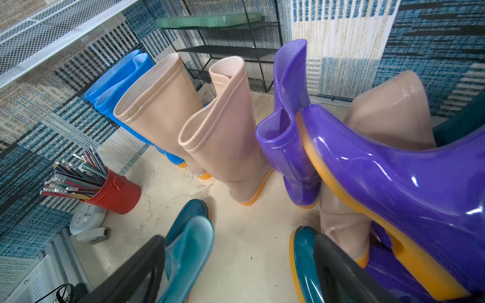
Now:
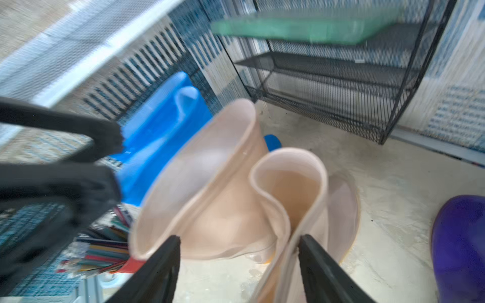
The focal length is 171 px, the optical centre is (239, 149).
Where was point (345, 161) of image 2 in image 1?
[257, 113]
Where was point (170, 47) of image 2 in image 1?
[126, 38]
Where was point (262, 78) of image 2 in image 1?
[203, 64]
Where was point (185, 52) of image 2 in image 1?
[138, 43]
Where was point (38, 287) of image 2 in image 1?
[5, 246]
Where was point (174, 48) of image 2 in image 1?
[129, 39]
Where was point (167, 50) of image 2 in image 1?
[123, 40]
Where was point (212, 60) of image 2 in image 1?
[161, 51]
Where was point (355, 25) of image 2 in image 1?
[224, 17]
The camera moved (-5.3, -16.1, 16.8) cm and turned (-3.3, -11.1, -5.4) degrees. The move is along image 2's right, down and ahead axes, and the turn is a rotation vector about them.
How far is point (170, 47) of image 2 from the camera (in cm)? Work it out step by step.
Same point in image 1: (126, 38)
Lens distortion: small, but non-square pixels can throw off triangulation
Depth by eye ≈ 40.8 cm
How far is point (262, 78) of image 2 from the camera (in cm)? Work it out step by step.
Same point in image 1: (203, 64)
Lens distortion: small, but non-square pixels can throw off triangulation
Depth by eye ≈ 53.8 cm
